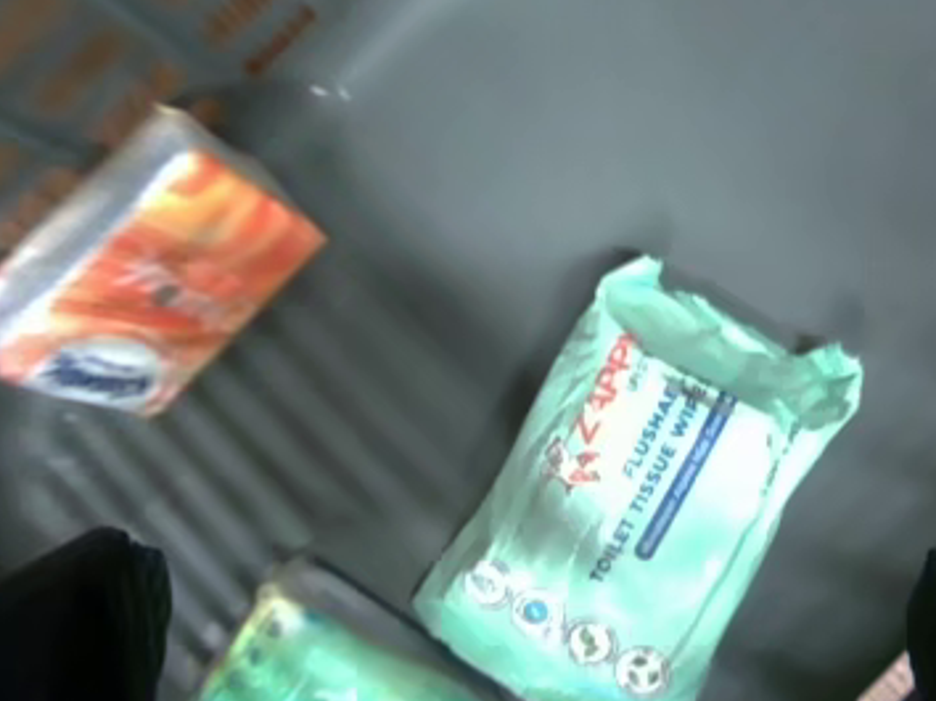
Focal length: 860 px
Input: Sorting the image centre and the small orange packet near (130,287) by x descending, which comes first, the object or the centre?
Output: the centre
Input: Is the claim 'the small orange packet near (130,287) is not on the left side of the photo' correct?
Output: no
